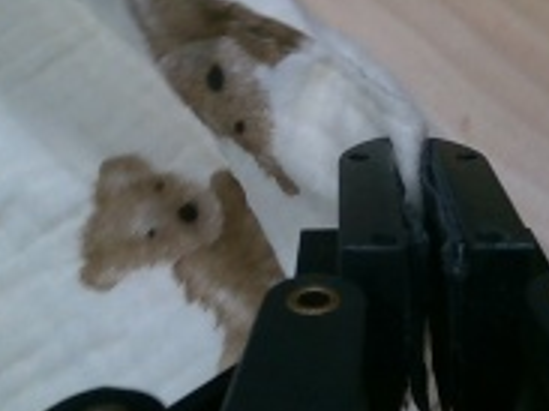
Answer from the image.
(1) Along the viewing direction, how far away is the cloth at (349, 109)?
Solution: Close to 16.0 centimetres.
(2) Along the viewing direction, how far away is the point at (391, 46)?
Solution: Close to 17.3 centimetres.
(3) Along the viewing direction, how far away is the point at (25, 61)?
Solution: Close to 19.3 centimetres.
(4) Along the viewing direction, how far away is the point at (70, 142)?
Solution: Close to 17.8 centimetres.
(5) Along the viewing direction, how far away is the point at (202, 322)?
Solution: Close to 15.2 centimetres.
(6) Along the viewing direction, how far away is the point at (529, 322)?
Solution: Close to 6.6 centimetres.
